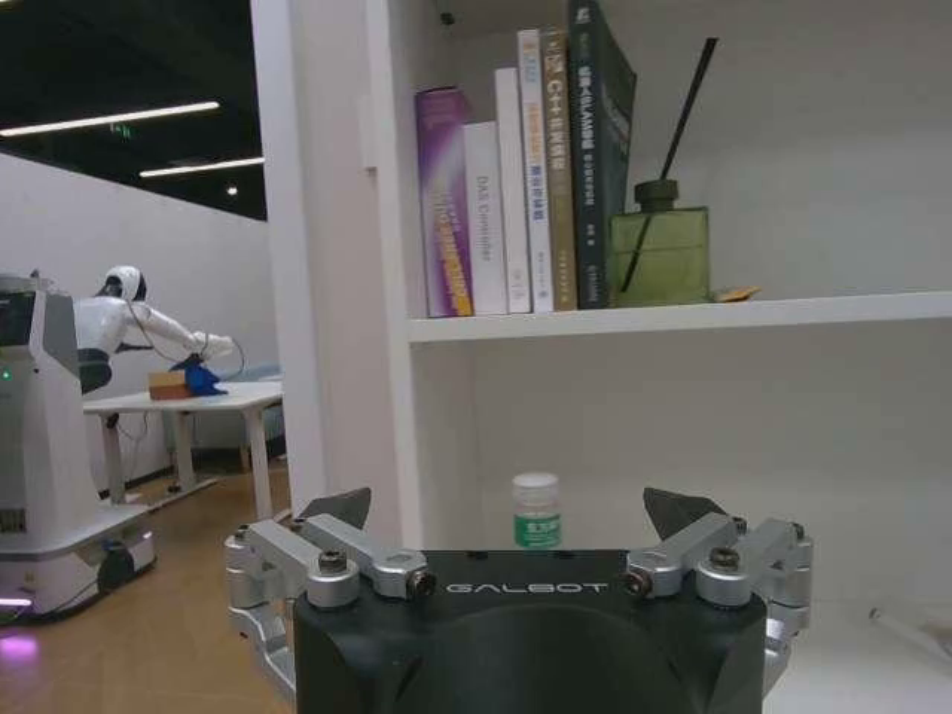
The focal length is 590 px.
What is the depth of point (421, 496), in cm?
50.0
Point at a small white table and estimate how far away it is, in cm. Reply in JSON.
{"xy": [223, 399], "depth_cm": 308.5}
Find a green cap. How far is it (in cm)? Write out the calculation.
Position in the image: (656, 195)
Edges: (635, 195), (677, 195)
Apparent size = 677 − 635 = 42 px
Real size ≈ 3.8 cm
Distance = focal length × real size / apparent size = 590 × 3.8 / 42 = 53.4 cm
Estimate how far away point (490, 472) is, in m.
0.727
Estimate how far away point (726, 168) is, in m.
0.643
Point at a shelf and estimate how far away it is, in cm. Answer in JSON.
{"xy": [774, 313], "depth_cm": 42.7}
